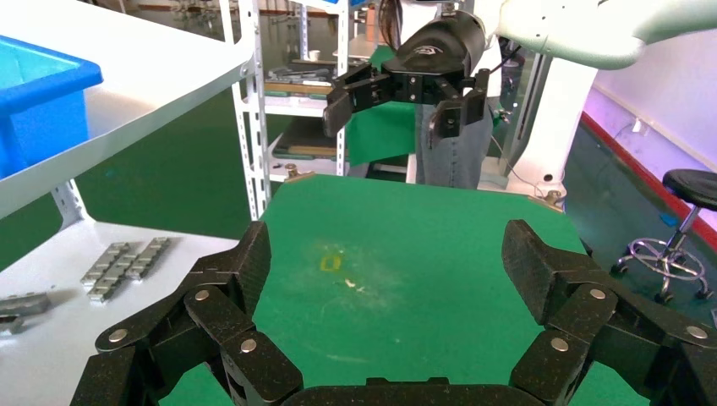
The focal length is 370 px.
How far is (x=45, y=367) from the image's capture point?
485 millimetres

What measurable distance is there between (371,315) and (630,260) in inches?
77.07

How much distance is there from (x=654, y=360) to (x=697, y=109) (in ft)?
9.812

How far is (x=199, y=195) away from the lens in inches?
82.06

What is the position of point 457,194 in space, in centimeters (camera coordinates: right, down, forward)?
(19.4, -2.7, 73.4)

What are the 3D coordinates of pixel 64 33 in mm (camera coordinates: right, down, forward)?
(-427, -253, 529)

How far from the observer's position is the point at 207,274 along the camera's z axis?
12.0 cm

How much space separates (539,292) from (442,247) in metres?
0.474

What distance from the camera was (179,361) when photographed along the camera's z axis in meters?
0.103

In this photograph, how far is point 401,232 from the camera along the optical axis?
622mm

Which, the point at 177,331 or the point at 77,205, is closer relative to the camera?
the point at 177,331

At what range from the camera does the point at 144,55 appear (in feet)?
1.684

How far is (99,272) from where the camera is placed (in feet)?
2.002

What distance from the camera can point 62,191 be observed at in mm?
690

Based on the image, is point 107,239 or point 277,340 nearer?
point 277,340

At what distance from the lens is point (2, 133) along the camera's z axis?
0.923 feet

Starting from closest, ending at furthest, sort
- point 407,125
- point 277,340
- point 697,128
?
point 277,340 → point 407,125 → point 697,128

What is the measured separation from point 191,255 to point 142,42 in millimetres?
358

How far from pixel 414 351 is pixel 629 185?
2782mm

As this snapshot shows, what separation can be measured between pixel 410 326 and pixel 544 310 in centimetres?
35.5

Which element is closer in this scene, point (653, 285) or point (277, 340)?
point (277, 340)

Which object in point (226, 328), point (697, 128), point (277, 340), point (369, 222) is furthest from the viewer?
point (697, 128)

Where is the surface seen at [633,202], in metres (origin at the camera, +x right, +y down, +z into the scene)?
(1.756, -0.032, 2.334)
